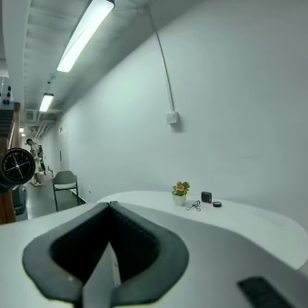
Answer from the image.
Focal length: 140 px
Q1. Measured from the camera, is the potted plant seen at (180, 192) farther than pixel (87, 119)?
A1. nope

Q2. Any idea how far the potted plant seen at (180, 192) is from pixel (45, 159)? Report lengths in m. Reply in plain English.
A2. The direct distance between the potted plant seen at (180, 192) and pixel (45, 159) works out to 4.858 meters.

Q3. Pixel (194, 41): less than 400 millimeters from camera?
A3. nope

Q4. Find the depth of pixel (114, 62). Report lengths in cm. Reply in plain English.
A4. The camera sees pixel (114, 62) at a depth of 145.8 centimeters.

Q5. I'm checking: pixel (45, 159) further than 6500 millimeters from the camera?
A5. nope

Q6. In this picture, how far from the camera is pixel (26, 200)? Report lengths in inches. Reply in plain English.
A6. The distance from the camera to pixel (26, 200) is 90.2 inches.

